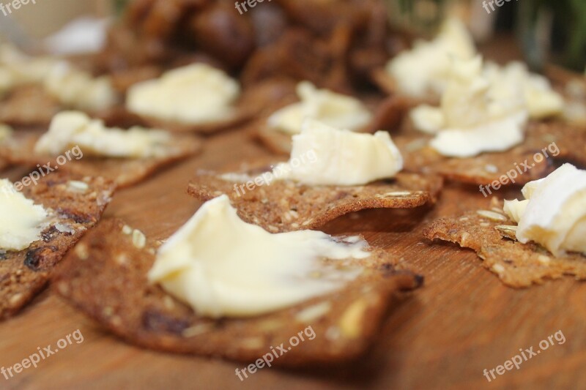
Q1. If I'm looking through this camera, how far away is the cracker with butter @ (238, 290)?
A1. 137 mm.

Q2. Pixel (468, 186) — depth?
A2. 192 mm.

Q3. How far off is the soft white cheese @ (249, 263) from whoever took this picture?
A3. 144 mm.

Q4. Which of pixel (61, 309) and pixel (461, 109) is at the front, depth-wise?
A4. Pixel (61, 309).

Q5. Quick one: depth of the seeded cracker @ (241, 340)?
A5. 133 mm.

Q6. What depth would a depth sensor at the camera report for pixel (127, 191)?
A6. 201 mm.

Q7. Calculate the distance from the soft white cheese @ (249, 263) to the seeded cracker @ (241, 340).
A7. 16 mm.

